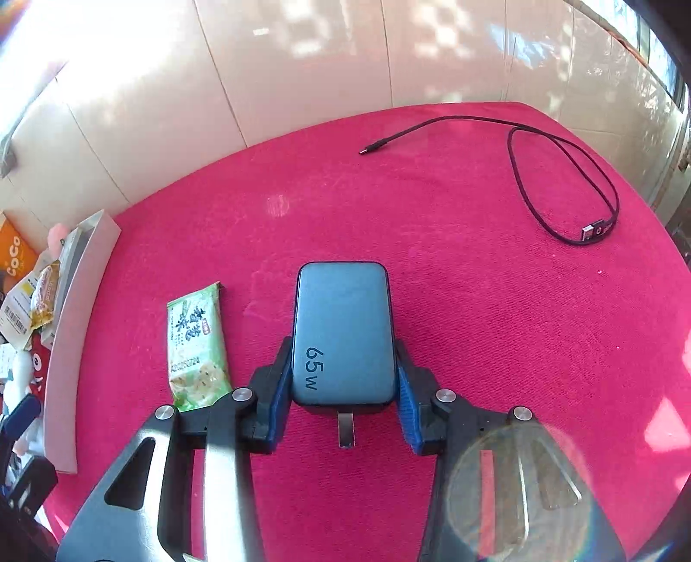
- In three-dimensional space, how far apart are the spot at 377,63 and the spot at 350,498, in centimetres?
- 40.0 centimetres
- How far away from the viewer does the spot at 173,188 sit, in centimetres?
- 28.2 centimetres
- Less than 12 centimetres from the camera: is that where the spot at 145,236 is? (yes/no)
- No
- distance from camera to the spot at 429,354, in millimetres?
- 134 millimetres
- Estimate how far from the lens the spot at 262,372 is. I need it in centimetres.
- 9.3 centimetres
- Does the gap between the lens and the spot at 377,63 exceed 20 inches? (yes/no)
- No
